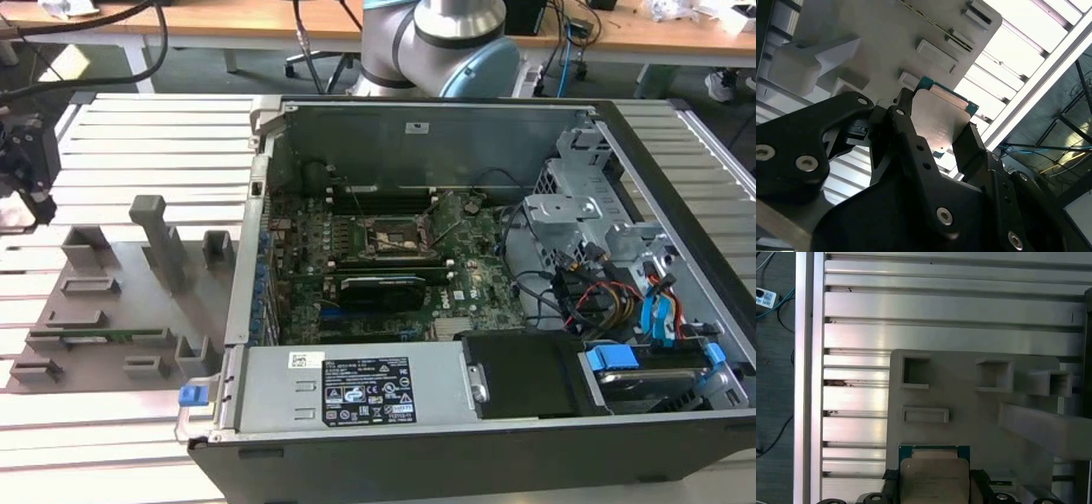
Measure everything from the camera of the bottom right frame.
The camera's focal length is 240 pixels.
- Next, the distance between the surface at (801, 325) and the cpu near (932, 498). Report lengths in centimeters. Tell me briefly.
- Taking depth into account, the surface at (801, 325) and the cpu near (932, 498) are 26.5 cm apart.
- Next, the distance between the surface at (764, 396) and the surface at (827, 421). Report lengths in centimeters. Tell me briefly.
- Taking depth into account, the surface at (764, 396) and the surface at (827, 421) are 102.2 cm apart.
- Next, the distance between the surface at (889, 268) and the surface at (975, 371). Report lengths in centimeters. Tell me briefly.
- Taking depth into account, the surface at (889, 268) and the surface at (975, 371) are 16.9 cm apart.
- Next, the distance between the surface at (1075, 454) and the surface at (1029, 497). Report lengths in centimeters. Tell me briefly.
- Taking depth into account, the surface at (1075, 454) and the surface at (1029, 497) are 15.3 cm apart.
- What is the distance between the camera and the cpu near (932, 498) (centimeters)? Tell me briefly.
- The cpu near (932, 498) is at a depth of 13.9 cm.
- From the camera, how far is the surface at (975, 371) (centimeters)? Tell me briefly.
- The distance from the camera to the surface at (975, 371) is 30.3 cm.
